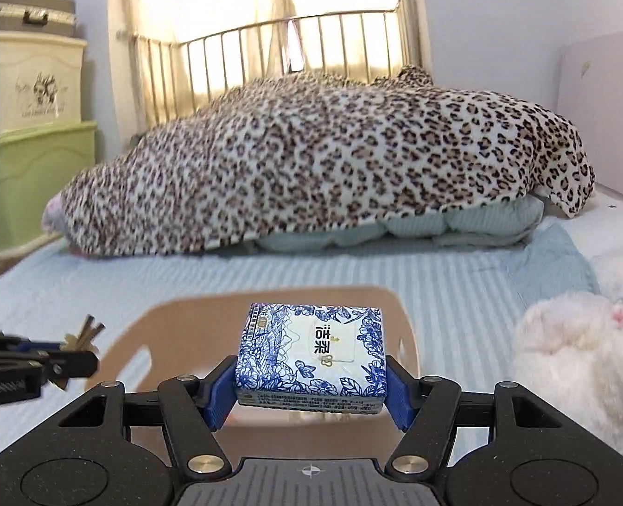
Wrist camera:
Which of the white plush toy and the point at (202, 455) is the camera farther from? the white plush toy
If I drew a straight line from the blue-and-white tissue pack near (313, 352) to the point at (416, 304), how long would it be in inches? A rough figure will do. 18 inches
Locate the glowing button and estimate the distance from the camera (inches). I can't tell, because I don't see any glowing button.
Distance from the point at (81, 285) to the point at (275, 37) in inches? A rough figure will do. 69 inches
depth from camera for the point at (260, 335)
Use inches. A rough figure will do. 5 inches
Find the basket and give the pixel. (160, 325)
